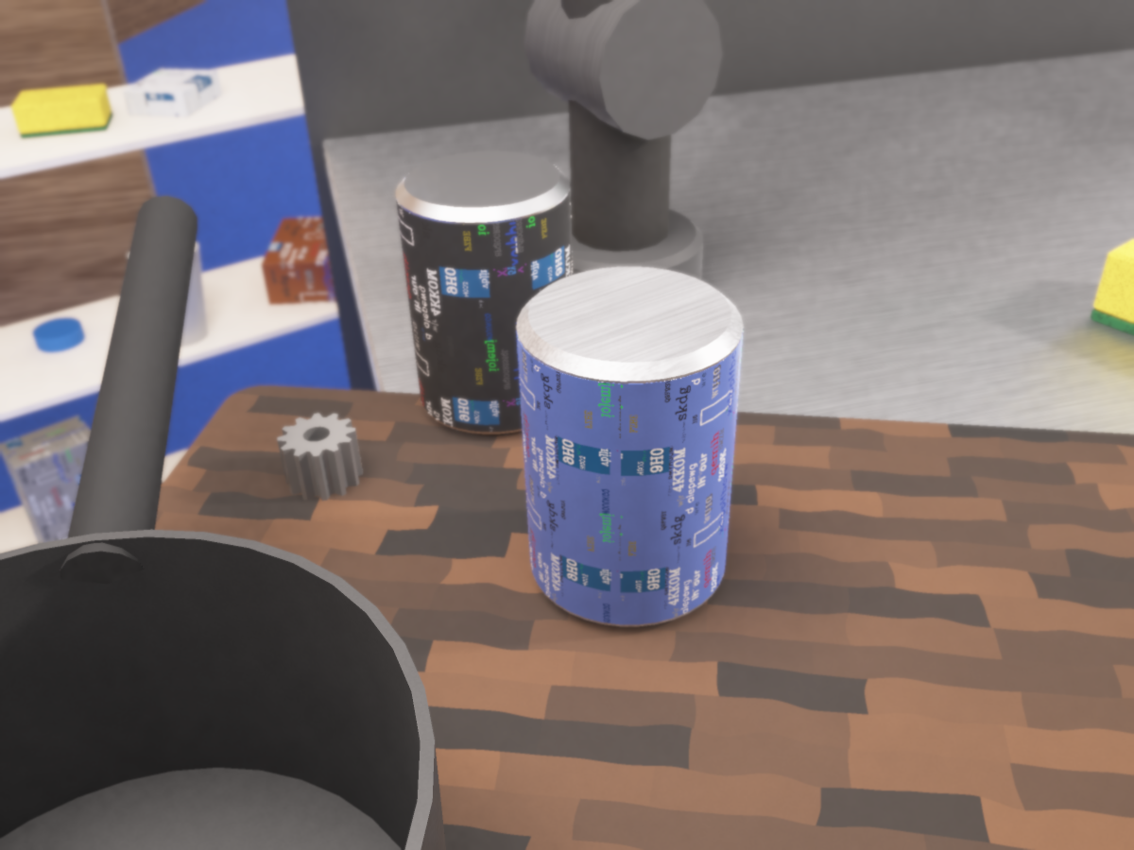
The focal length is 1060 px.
what depth is the point at (536, 614) at
Use centimeters. Say it as you would aloud. Thirty-nine centimetres
the depth at the point at (153, 314)? Use centimeters. Say it as you would aloud. Thirty-five centimetres
Find the depth of the can near (478, 277). Use centimeters. Say it as you would aloud. Forty-three centimetres
What's the spatial distance between the can near (478, 277) and the point at (882, 306)? Use centimeters. Say it as you would aloud. Twenty-five centimetres
camera distance: the gear near (320, 456) less than the point at (592, 815)? Write 1 for yes and 0 for no. 0
